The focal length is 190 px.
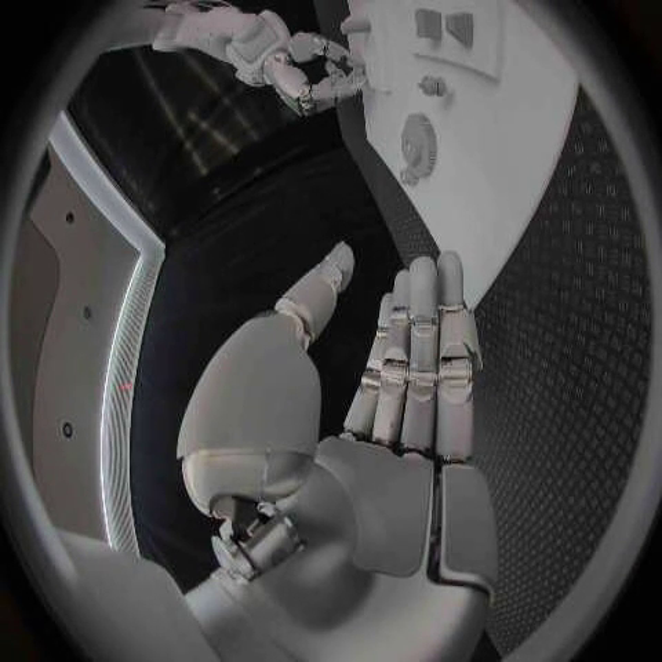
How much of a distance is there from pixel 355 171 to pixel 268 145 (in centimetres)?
63.7

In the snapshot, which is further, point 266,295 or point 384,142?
point 266,295

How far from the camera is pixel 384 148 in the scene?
267 mm

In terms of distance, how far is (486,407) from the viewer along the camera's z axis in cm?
17.1

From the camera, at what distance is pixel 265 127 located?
0.916 metres

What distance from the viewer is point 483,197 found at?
0.368ft

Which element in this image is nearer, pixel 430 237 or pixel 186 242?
pixel 430 237

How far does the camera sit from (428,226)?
22.7cm

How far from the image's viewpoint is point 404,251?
1.132 feet

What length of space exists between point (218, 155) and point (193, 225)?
631mm

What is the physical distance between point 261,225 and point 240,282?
0.344m

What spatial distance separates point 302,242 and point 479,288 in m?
0.929

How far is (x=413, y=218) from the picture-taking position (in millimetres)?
267

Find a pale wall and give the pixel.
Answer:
(61, 346)

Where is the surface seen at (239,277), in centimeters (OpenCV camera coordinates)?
(-54.0, -24.8, 98.6)

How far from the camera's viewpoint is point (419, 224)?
24.9 cm

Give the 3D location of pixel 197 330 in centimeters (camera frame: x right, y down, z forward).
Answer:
(-79.1, -0.7, 93.3)

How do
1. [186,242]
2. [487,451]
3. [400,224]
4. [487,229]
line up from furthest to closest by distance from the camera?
[186,242]
[400,224]
[487,451]
[487,229]
